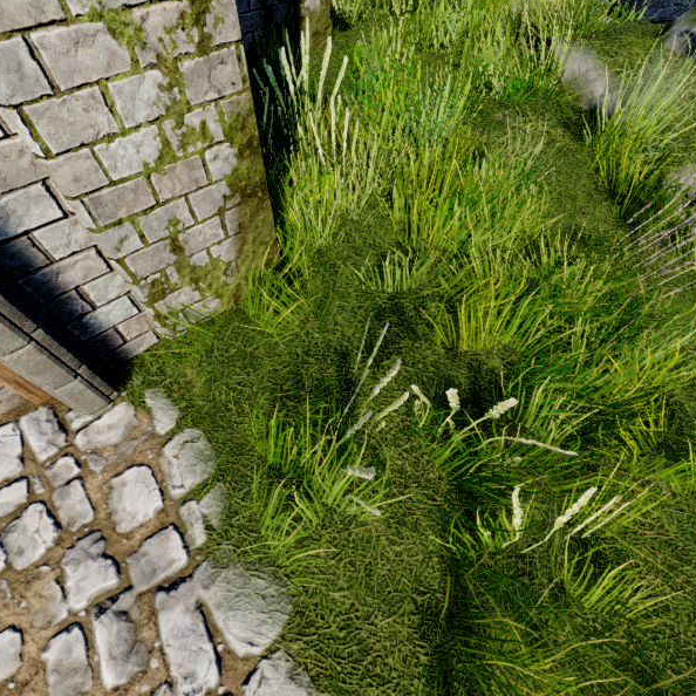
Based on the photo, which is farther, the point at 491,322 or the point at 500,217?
the point at 500,217

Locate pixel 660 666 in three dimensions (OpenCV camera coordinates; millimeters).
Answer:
(1512, 1540, 1877)

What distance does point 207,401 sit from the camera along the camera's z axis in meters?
2.36

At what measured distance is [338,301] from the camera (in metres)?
2.83

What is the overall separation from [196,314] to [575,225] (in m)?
3.29

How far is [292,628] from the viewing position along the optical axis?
6.03 feet

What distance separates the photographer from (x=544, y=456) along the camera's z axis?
7.29ft

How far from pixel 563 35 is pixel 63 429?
21.1 ft

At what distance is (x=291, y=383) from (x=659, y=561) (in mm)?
2311

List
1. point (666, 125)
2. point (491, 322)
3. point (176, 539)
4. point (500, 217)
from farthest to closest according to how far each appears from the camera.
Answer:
1. point (666, 125)
2. point (500, 217)
3. point (491, 322)
4. point (176, 539)

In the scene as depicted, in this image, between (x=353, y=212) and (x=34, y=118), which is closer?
(x=34, y=118)

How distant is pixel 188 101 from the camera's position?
161 centimetres

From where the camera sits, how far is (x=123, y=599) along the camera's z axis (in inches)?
73.0

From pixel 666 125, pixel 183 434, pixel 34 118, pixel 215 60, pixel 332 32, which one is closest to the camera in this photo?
pixel 34 118

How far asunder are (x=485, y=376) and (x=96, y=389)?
2.44 metres

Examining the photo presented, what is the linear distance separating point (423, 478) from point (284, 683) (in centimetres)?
116

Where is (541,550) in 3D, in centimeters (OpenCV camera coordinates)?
(104, 108, 205)

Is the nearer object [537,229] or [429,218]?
[537,229]

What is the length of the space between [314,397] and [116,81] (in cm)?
173

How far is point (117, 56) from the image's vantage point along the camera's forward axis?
4.44ft

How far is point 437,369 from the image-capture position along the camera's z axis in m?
2.57

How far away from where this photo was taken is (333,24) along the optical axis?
540cm

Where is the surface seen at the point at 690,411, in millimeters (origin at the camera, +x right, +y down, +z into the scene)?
(2259, 418, 2519)
